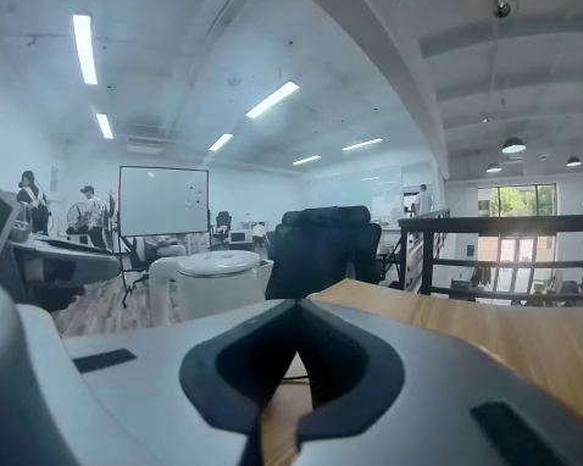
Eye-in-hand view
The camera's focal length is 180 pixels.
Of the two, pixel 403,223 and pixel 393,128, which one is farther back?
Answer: pixel 393,128
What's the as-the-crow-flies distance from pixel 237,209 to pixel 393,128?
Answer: 18.3ft
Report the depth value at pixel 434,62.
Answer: 6.1ft
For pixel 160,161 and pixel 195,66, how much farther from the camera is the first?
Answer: 8.0ft
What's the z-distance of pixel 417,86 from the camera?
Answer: 3.8ft
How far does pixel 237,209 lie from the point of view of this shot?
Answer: 19.7ft
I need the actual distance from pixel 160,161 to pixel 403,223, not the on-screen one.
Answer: 19.9ft
